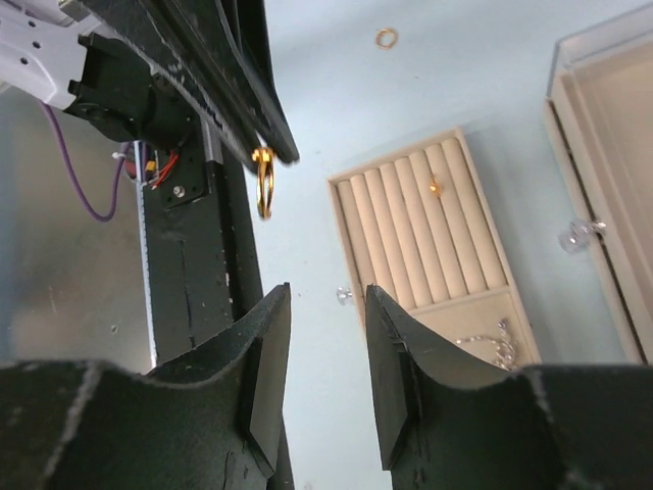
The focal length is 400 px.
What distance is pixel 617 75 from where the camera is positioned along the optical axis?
11.16 inches

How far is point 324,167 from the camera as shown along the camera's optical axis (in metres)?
0.424

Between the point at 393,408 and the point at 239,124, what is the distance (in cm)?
9.3

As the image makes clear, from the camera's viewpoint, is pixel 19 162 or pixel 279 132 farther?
pixel 19 162

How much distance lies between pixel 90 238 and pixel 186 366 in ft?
1.902

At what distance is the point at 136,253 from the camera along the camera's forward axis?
51.6cm

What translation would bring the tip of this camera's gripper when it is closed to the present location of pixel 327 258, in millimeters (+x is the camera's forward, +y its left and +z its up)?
(257, 3, 5)

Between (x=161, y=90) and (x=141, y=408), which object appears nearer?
(x=141, y=408)

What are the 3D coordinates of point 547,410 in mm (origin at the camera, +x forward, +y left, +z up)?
(32, -18, -13)

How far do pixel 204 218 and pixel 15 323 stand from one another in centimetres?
38.2

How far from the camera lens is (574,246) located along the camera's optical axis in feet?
0.987

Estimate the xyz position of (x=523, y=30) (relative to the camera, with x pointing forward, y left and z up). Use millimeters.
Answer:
(360, -176, 198)

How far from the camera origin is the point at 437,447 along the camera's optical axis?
58 mm

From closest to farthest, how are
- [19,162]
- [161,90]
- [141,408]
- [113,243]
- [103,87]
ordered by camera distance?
1. [141,408]
2. [103,87]
3. [161,90]
4. [113,243]
5. [19,162]

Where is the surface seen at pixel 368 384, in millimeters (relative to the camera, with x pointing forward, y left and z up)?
(370, -35, -127)

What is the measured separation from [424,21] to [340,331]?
32.2cm

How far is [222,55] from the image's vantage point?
112mm

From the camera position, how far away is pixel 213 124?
0.124 metres

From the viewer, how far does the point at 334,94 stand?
0.433 metres

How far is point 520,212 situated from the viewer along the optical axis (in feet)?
1.111

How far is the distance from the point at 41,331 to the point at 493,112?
25.79 inches

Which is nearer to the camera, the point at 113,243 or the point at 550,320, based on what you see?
the point at 550,320

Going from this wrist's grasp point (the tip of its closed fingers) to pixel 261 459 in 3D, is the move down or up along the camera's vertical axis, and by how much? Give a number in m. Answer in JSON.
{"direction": "down", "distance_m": 0.030}

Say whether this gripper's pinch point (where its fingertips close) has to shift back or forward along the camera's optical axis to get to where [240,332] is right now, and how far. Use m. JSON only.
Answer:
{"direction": "back", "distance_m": 0.052}

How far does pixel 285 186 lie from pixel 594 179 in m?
0.289

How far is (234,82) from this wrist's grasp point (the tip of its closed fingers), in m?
0.078

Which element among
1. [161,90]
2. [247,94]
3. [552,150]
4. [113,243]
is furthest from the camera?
[113,243]
